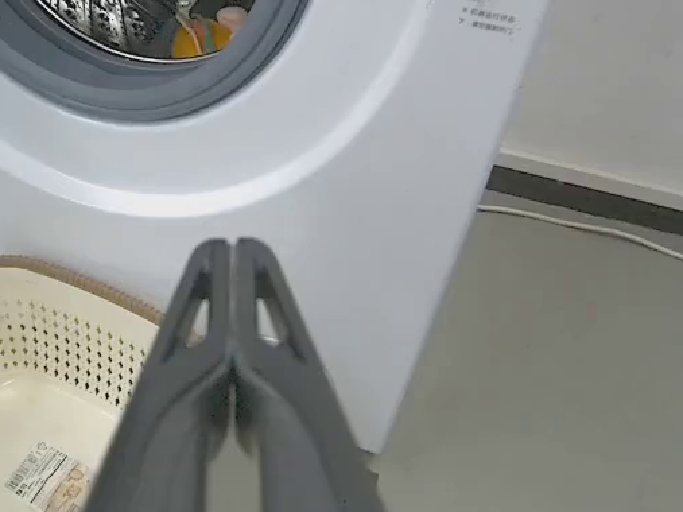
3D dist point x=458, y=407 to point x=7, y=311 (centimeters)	48
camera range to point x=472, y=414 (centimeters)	75
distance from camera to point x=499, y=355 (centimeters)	82
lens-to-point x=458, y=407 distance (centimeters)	75
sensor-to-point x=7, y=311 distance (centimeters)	61
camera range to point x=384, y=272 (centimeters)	50
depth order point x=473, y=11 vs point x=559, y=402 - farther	point x=559, y=402
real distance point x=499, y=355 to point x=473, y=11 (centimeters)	52
